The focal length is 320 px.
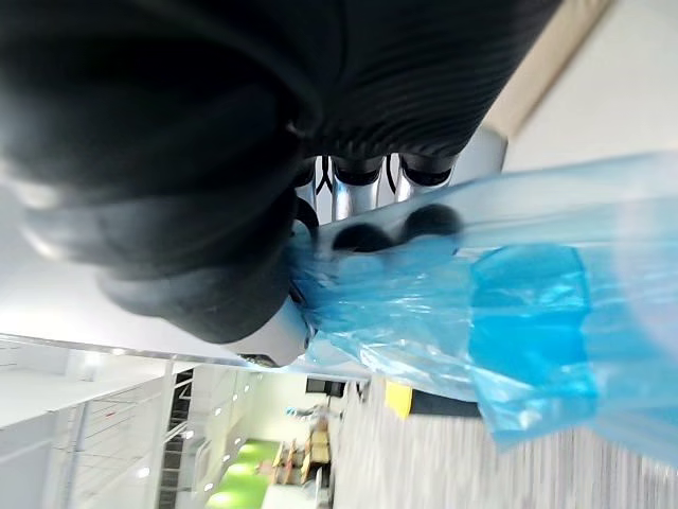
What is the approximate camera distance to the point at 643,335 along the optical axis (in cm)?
6.2

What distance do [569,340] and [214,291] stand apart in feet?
0.254

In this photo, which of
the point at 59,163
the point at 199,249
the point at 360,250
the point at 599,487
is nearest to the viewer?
the point at 59,163

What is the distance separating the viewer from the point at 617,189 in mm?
114

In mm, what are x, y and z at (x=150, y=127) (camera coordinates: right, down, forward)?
(-21, -16, 37)

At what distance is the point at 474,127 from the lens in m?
0.094

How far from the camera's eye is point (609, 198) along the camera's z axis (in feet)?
0.245

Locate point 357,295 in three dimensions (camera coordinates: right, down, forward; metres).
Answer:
(0.008, 0.008, 0.093)

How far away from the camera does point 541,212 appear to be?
2.98 inches

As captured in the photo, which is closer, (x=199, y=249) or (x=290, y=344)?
(x=199, y=249)

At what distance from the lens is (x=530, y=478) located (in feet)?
3.356

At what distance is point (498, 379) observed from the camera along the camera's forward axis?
7.5 cm

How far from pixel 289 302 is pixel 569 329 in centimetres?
8.0

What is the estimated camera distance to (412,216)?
0.284 feet

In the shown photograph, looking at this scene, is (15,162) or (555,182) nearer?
(15,162)

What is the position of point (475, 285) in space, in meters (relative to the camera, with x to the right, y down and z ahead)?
(0.036, 0.005, 0.079)

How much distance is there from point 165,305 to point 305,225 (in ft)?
0.206

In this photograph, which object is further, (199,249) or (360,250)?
(360,250)

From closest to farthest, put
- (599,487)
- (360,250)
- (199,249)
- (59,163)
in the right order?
(59,163) → (199,249) → (360,250) → (599,487)

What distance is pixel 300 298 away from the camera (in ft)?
0.401

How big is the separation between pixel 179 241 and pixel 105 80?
0.090ft

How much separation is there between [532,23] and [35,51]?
0.084 metres
